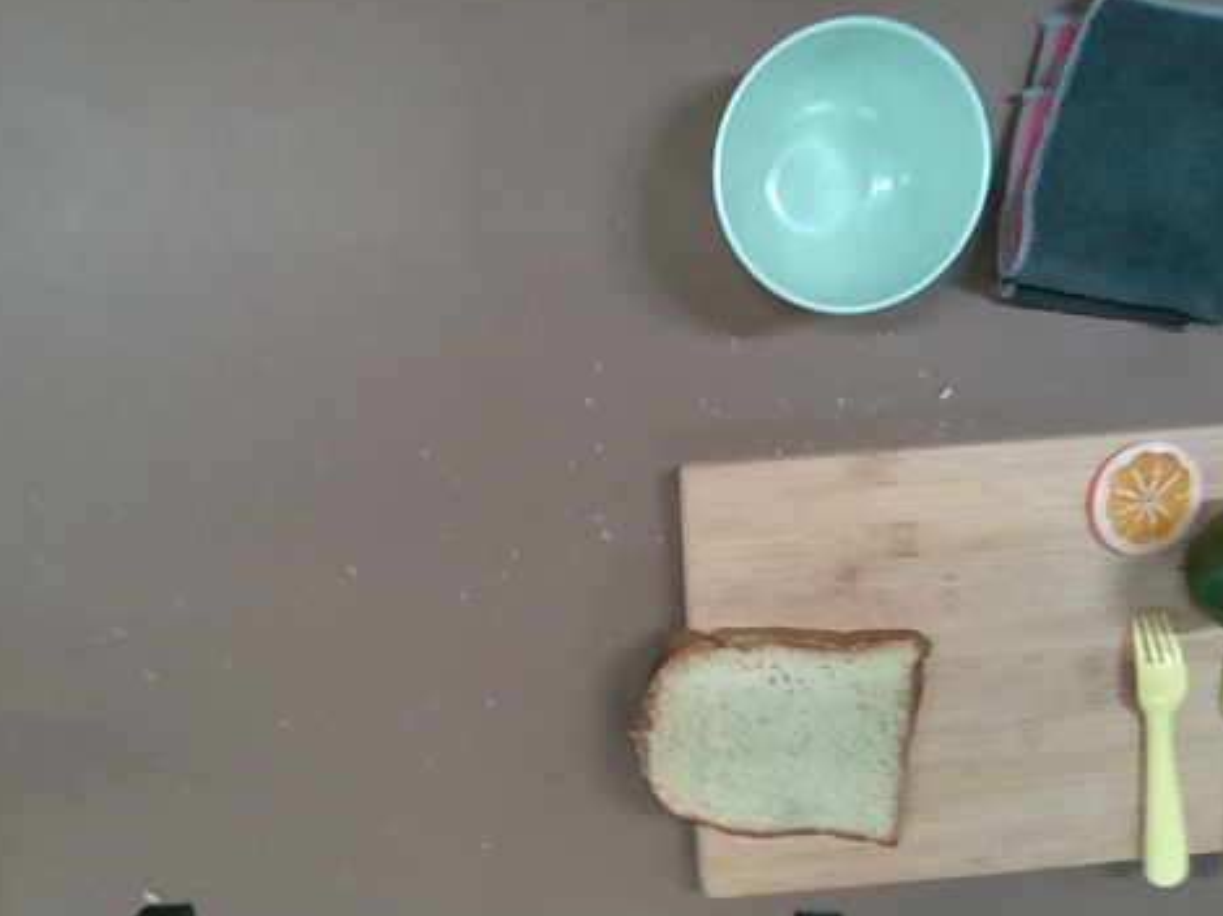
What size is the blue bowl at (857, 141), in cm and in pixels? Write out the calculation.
True span ≈ 12.0 cm
Opposite edges: (852, 19), (852, 310)
Span in pixels = 310 - 19 = 291 px
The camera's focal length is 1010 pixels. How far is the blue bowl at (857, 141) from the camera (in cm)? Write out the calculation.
Distance from the camera = focal length · true span / span in pixels = 1010 · 12.0 / 291 = 41.6 cm
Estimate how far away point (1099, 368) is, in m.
0.506
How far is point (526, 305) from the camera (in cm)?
49.1
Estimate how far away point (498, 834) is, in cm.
55.7
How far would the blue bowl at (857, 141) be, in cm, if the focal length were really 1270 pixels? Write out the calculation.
Distance from the camera = focal length · true span / span in pixels = 1270 · 12.0 / 291 = 52.4 cm
